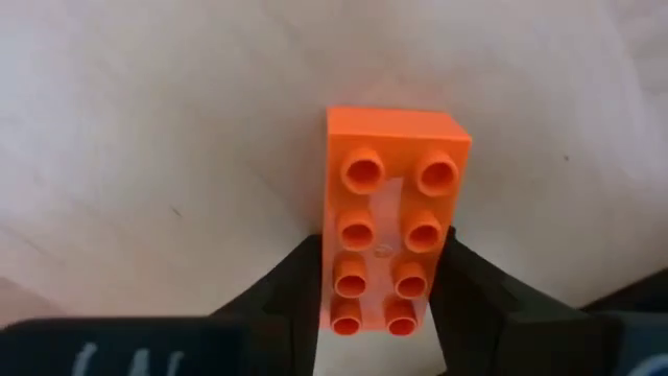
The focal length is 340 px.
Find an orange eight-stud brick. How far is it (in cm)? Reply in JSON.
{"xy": [391, 210], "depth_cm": 8.3}
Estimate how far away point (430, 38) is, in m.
0.082
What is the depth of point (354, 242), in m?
0.083
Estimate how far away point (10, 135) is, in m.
0.095
